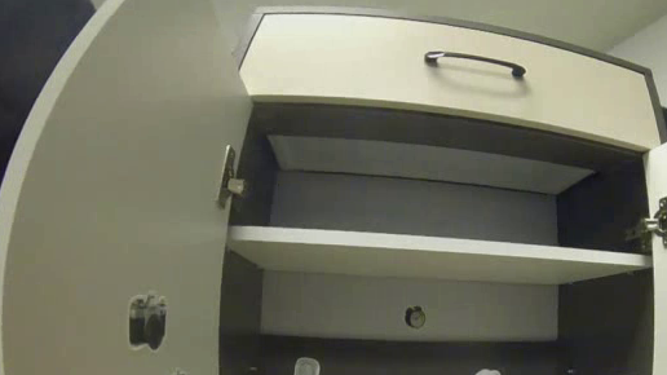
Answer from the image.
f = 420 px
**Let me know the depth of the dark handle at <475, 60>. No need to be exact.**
40 cm.

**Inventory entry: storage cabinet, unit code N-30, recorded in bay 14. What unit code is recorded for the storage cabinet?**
N-30

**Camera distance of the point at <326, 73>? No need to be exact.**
40 cm.

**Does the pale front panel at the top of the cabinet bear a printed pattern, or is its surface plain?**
The surface of the panel is plain, with no printed pattern.

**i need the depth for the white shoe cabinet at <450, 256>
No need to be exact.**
38 cm.

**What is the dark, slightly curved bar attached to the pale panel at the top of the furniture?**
It is a handle.

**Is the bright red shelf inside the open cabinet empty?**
The shelf inside the cabinet is white rather than red, and nothing is visible on it.

